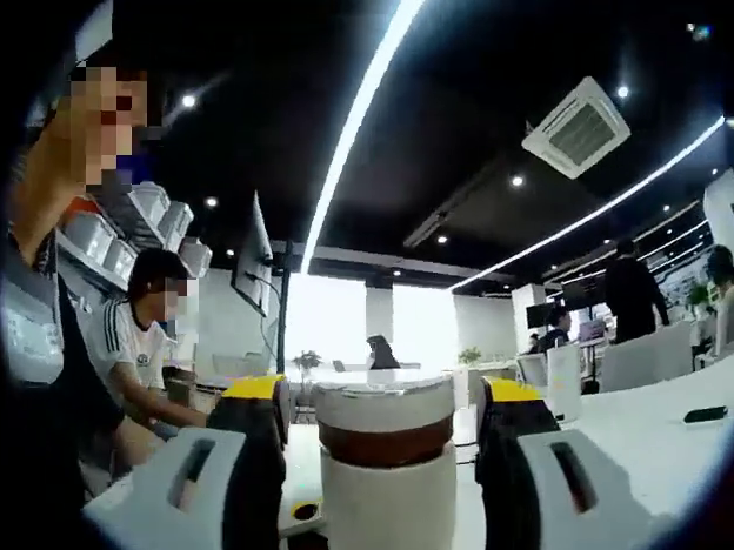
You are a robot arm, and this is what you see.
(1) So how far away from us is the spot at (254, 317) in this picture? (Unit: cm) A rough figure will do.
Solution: Somewhere near 381cm.
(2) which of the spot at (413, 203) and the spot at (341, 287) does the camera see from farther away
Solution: The spot at (341, 287), I'd say.
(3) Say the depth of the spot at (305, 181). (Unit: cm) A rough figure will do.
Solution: About 270cm.
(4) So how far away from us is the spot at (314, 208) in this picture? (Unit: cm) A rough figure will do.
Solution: It's 317cm away.
